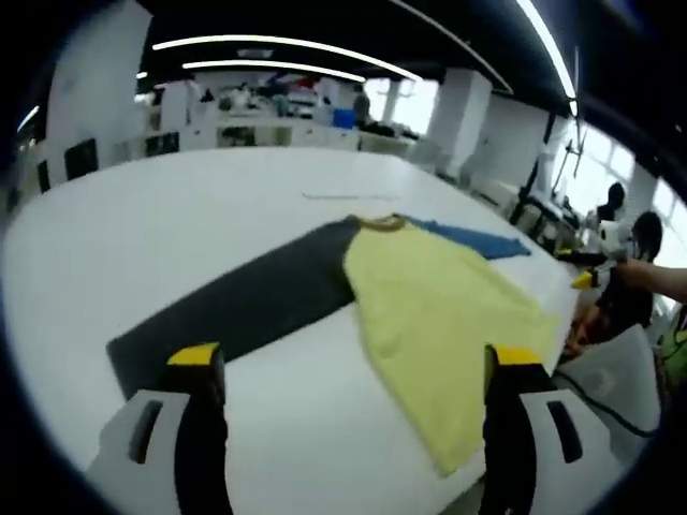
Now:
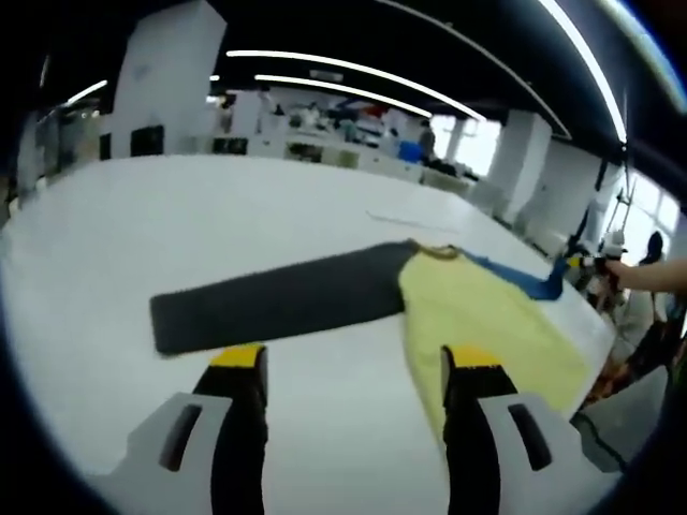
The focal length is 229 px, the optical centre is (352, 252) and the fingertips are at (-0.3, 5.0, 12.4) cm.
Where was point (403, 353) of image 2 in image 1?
[361, 345]
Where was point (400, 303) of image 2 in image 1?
[350, 289]
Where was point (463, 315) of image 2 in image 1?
[417, 290]
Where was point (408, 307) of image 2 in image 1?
[358, 291]
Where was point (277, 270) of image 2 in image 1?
[224, 277]
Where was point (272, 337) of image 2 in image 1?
[230, 355]
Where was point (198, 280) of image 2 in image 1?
[147, 309]
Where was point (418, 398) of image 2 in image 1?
[383, 390]
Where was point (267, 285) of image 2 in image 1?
[218, 297]
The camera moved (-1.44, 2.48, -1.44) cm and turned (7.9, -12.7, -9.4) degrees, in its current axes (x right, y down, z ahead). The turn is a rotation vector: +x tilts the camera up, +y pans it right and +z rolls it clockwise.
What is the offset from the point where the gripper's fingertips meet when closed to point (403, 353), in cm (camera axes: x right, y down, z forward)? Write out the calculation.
Match in image 1: (361, 345)
Lens distortion: too large to triangulate
Depth: about 22.9 cm
Right of the camera: about 5.5 cm
Down from the camera: about 11.1 cm
From the fingertips = (right, down, depth) - fingertips = (5.5, 11.1, 22.9) - (-0.3, 5.0, 12.4) = (5.8, 6.1, 10.5) cm
Between the fingers? no
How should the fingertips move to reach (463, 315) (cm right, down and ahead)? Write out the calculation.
Match in image 1: (417, 290)
Lens distortion: too large to triangulate
Depth: about 30.0 cm
Right of the camera: about 16.3 cm
Down from the camera: about 9.4 cm
From the fingertips = (right, down, depth) - fingertips = (16.3, 9.4, 30.0) - (-0.3, 5.0, 12.4) = (16.6, 4.4, 17.6) cm
Between the fingers? no
